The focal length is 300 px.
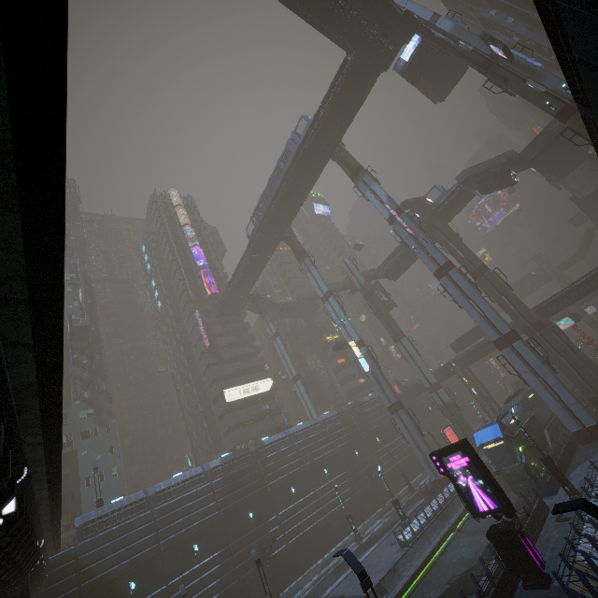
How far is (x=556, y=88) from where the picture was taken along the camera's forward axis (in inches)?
973

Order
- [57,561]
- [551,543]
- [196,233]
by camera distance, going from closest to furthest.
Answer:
1. [551,543]
2. [57,561]
3. [196,233]

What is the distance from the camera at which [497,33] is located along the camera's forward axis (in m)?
44.6

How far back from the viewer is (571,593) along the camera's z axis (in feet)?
35.7

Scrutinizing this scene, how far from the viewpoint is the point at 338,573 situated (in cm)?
2672

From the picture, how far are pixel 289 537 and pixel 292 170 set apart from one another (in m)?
45.2

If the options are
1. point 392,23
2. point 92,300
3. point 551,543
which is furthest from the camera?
point 92,300

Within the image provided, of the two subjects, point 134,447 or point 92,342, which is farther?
point 134,447

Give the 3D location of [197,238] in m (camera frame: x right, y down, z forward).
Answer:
(-24.24, -14.41, 71.50)

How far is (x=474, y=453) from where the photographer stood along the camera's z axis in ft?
48.9

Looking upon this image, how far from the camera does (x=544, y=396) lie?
2619 cm

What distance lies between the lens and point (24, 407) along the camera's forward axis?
6.63m

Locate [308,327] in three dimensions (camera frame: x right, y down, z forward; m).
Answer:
(2.50, 7.25, 76.06)

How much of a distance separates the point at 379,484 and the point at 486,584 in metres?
30.2

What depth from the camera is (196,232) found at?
3051 inches

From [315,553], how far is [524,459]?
2497 centimetres

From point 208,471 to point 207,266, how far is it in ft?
147

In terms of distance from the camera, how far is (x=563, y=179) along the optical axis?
157 feet

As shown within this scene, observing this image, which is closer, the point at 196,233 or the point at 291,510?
the point at 291,510

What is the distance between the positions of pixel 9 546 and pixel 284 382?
6804 centimetres

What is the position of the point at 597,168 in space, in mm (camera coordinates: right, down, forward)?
(46396, -20257, 46469)

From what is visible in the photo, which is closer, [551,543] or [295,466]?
[551,543]

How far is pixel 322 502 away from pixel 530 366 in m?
28.4
